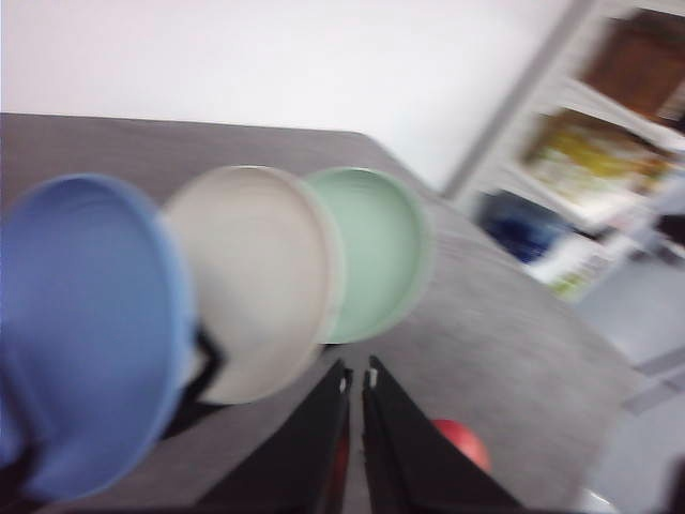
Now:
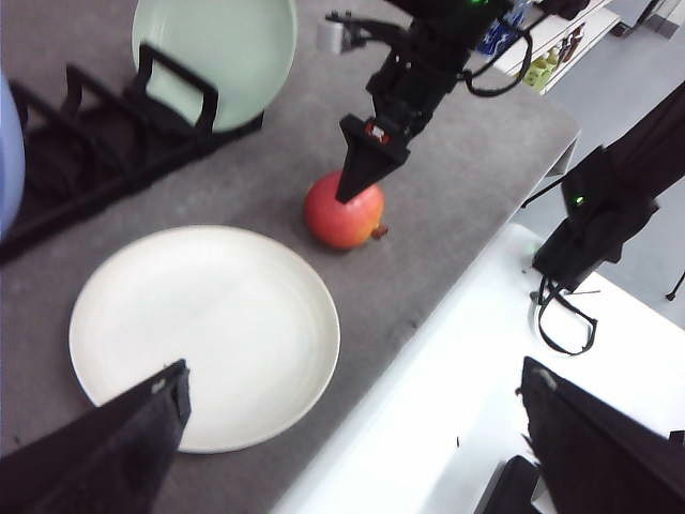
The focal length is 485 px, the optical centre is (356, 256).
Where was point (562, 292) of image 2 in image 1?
out of view
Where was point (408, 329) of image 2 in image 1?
out of view
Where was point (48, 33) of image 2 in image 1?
hidden
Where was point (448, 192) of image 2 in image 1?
[529, 441]
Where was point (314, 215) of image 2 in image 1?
hidden
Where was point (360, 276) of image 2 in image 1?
out of view
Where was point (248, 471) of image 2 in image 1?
out of view
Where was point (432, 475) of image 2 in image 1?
out of view
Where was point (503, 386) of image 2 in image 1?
out of view
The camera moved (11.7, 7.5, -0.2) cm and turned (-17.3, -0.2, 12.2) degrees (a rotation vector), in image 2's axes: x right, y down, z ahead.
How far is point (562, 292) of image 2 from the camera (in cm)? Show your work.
Same point in image 1: out of view, so can't triangulate
Depth ≈ 56.2 cm
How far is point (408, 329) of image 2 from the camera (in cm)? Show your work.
Same point in image 1: out of view, so can't triangulate
Depth ≈ 47.2 cm
